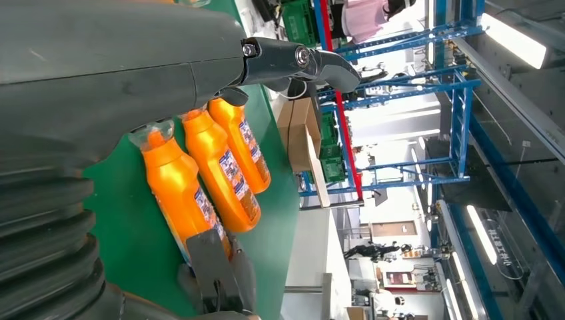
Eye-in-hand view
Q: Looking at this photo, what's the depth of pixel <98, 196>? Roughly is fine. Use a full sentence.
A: The estimated depth of pixel <98, 196> from the camera is 0.32m.
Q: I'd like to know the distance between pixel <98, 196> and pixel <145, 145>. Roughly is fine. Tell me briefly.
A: Straight-line distance, pixel <98, 196> to pixel <145, 145>: 0.08m.
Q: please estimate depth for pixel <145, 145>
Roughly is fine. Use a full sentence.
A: Pixel <145, 145> is at a depth of 0.35m.
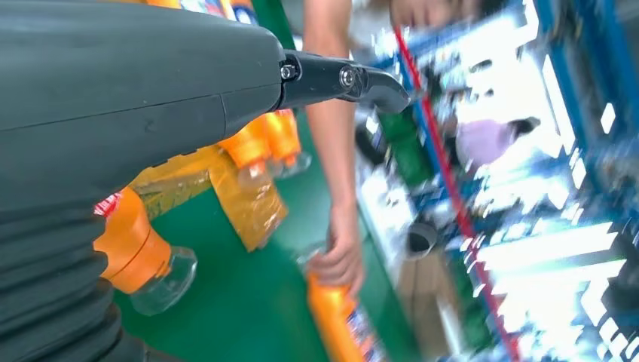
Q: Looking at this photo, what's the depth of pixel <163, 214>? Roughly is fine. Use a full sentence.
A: The estimated depth of pixel <163, 214> from the camera is 0.31m.
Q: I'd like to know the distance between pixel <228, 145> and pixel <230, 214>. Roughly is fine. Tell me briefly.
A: Straight-line distance, pixel <228, 145> to pixel <230, 214>: 0.09m.
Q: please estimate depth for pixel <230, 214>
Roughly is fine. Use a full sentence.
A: Pixel <230, 214> is at a depth of 0.39m.
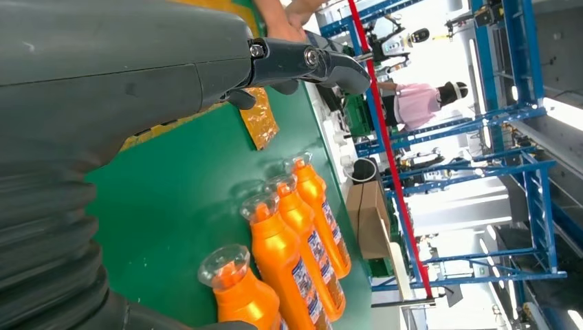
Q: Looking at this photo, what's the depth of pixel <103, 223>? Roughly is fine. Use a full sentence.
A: The estimated depth of pixel <103, 223> from the camera is 0.23m.
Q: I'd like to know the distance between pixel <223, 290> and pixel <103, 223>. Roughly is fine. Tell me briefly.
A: Straight-line distance, pixel <223, 290> to pixel <103, 223>: 0.13m.
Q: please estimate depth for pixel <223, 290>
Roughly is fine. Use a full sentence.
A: Pixel <223, 290> is at a depth of 0.30m.
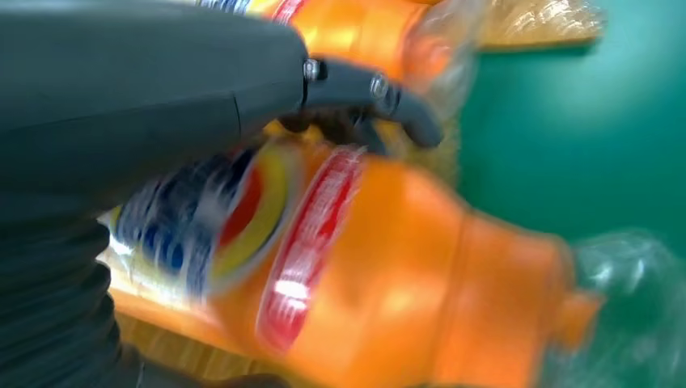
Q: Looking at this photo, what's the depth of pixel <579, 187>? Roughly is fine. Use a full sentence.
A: The estimated depth of pixel <579, 187> from the camera is 0.19m.
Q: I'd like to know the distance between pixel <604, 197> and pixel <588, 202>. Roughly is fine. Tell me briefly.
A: Straight-line distance, pixel <604, 197> to pixel <588, 202>: 0.01m.
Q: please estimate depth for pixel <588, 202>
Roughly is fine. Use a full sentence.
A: Pixel <588, 202> is at a depth of 0.18m.
